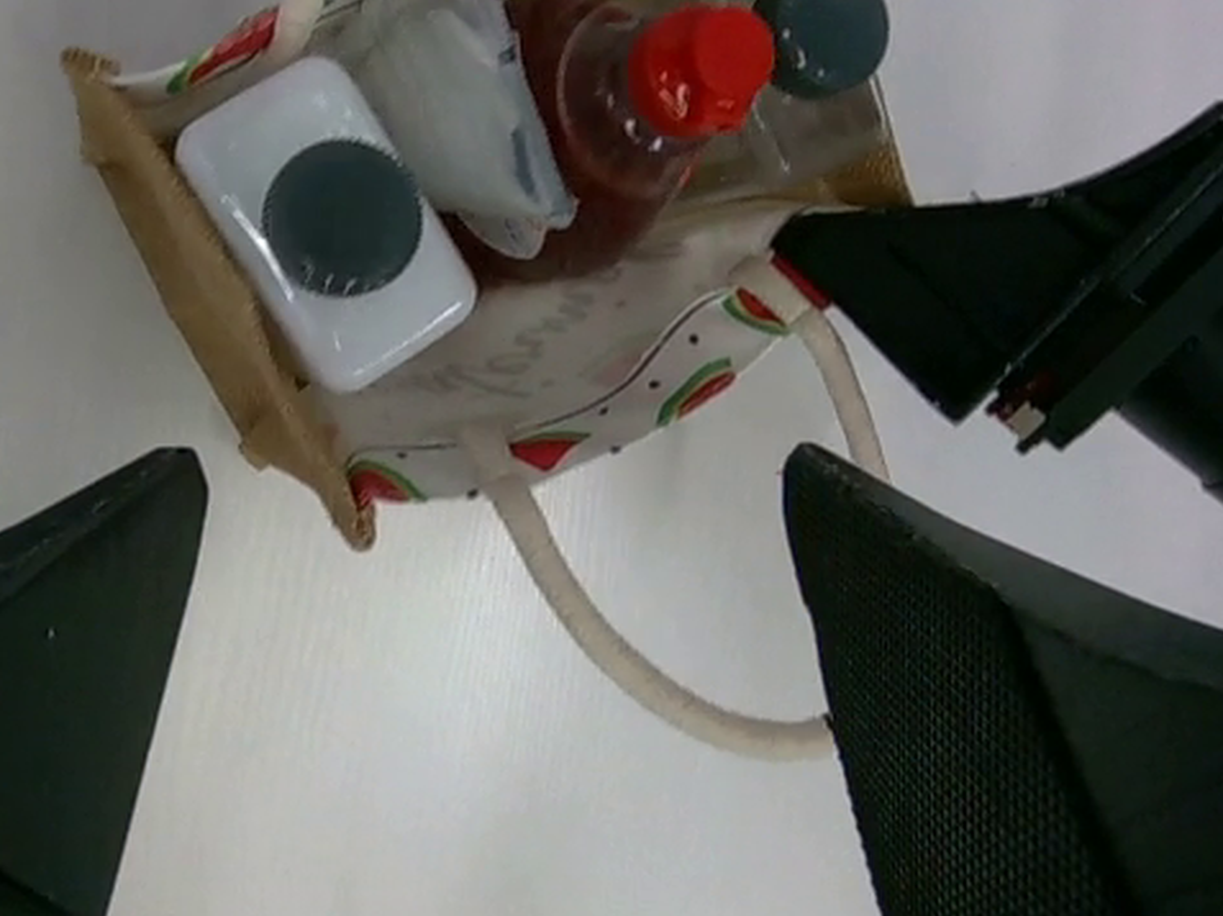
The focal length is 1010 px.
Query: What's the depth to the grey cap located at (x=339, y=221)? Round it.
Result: Depth: 22 cm.
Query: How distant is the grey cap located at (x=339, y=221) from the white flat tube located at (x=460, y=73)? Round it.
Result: It's about 5 cm.
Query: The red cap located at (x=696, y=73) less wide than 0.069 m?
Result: yes
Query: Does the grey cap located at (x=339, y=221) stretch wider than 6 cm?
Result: no
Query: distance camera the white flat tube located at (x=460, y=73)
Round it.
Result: 24 cm or so.
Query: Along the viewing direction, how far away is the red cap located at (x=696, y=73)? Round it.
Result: Roughly 22 cm.
